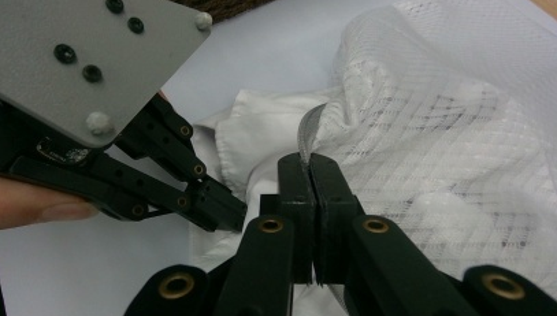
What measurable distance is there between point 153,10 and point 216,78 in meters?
0.16

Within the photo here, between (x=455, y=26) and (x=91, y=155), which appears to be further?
(x=455, y=26)

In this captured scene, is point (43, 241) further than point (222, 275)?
Yes

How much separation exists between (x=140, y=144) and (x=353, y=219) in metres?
0.12

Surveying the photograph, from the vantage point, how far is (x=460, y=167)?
19.4 cm

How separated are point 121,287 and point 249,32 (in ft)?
0.74

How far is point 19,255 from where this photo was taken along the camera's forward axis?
0.634ft

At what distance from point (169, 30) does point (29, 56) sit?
1.51 inches

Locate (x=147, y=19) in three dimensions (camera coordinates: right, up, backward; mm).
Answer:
(-40, 42, -91)

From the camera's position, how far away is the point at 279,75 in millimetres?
252

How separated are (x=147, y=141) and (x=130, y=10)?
0.237 feet

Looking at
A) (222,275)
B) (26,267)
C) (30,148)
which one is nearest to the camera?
(222,275)

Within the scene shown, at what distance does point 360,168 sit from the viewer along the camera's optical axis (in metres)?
0.19

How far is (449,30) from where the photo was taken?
26.4 centimetres

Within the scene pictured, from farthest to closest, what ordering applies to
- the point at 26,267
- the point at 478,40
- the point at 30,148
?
the point at 478,40 > the point at 26,267 > the point at 30,148

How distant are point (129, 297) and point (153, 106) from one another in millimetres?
123

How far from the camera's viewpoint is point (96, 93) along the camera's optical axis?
77mm

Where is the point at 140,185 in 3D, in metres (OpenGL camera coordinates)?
(-0.065, -0.013, -0.140)

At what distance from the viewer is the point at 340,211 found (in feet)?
0.26

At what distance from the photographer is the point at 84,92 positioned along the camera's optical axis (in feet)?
0.25

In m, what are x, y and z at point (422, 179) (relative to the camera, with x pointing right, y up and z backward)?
(0.092, -0.014, -0.190)

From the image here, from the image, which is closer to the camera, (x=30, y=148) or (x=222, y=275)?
(x=222, y=275)

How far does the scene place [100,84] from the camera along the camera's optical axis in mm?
78
